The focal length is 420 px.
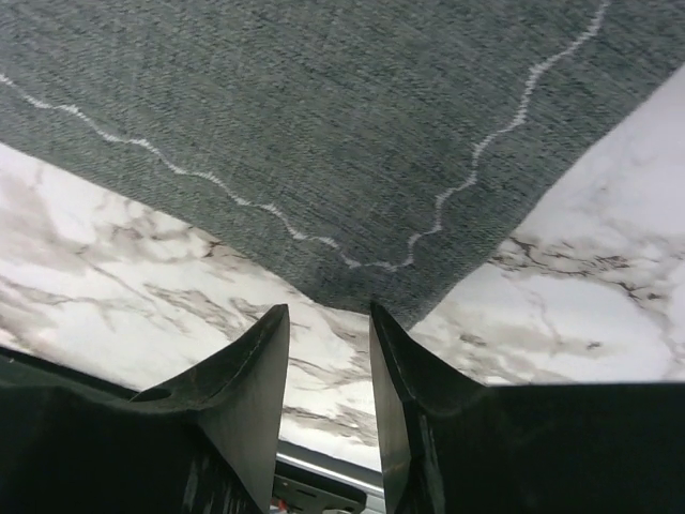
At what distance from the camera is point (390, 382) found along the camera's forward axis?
0.083m

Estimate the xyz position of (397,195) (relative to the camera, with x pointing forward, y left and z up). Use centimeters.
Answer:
(13.0, -1.6, 2.0)

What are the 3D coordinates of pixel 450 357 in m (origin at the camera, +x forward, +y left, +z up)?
(0.180, -0.045, -0.042)

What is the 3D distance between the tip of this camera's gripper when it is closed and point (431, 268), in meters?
0.040

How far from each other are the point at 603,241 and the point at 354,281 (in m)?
0.081

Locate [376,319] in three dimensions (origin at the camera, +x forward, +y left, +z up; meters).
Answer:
(0.127, -0.009, -0.018)

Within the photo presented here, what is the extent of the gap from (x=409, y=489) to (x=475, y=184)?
85 millimetres

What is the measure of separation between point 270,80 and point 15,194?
125 mm

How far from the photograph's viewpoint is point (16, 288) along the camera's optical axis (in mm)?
214

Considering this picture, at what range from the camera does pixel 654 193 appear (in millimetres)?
114

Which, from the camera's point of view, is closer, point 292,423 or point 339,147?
point 339,147

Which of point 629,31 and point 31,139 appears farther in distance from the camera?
point 31,139

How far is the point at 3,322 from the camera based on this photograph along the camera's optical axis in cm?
24.3

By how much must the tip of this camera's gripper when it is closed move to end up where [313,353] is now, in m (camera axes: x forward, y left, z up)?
(0.050, 0.009, -0.025)

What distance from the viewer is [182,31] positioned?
0.360ft

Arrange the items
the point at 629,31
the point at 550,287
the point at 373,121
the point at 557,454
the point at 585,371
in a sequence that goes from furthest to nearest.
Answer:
1. the point at 585,371
2. the point at 550,287
3. the point at 373,121
4. the point at 629,31
5. the point at 557,454

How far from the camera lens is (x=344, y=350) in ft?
0.630

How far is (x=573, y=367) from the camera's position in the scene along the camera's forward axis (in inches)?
6.62

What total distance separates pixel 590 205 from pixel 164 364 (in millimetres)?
222

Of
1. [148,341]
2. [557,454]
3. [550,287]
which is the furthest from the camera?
[148,341]

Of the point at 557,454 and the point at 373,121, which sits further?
the point at 373,121

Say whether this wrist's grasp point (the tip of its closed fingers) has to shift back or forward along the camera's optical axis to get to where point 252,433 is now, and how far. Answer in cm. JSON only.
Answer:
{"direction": "back", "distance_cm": 5.9}

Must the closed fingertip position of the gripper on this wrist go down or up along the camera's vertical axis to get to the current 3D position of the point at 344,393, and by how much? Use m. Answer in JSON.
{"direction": "down", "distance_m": 0.050}

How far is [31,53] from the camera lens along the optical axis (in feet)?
0.402

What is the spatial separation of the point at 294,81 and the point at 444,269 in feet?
0.252

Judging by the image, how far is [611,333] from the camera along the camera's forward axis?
0.152 meters

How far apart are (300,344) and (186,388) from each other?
120 millimetres
